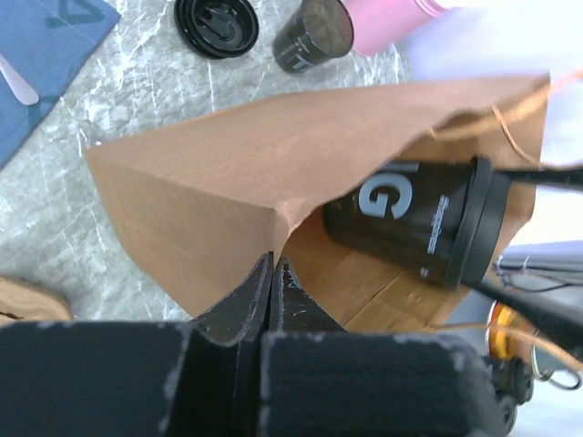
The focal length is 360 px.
Q1. From the camera's view, which side of the gripper, right or left, is the same side the metal spoon at [25, 93] is on?
A1. left

Q2. If the robot turns its camera a little to the right, does the metal spoon at [25, 93] move toward the middle of the view?
A2. no

